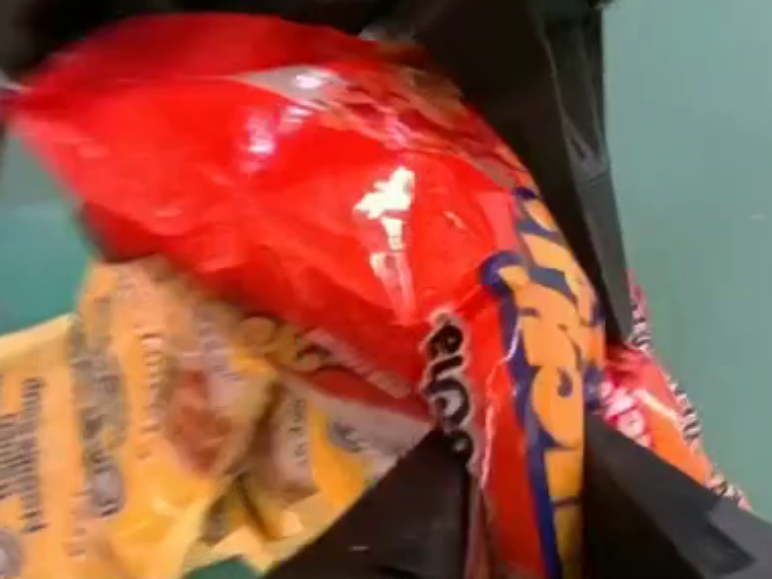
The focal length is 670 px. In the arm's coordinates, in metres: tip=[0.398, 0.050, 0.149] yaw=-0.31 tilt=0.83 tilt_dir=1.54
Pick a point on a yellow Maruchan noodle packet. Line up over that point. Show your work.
Yellow Maruchan noodle packet: pixel (171, 382)
Where the gripper would land: (539, 458)
Error right in the picture ≈ -0.137 m
Error up in the picture ≈ 0.052 m
Picture right, in the arm's axes = (cos(yaw), sin(yaw)) = (cos(-0.31), sin(-0.31)) = (0.952, -0.305)
Picture up, in the arm's axes = (-sin(yaw), cos(yaw)) = (0.305, 0.952)
Move = error right × picture right + error up × picture up = -0.137 × (0.952, -0.305) + 0.052 × (0.305, 0.952) = (-0.115, 0.091) m
Goal = tip + move = (0.398, 0.050) + (-0.115, 0.091) = (0.283, 0.141) m
Distance to move = √((-0.115)² + 0.091²) = 0.147 m
Lined up before the move (within 0.02 m)? 0.147 ≥ 0.02, so no
